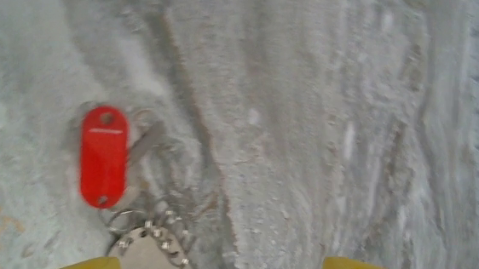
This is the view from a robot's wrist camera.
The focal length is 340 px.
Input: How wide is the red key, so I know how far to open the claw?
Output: 0.021 m.
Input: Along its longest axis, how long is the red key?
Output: 0.050 m.
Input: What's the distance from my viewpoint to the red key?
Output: 0.160 m.
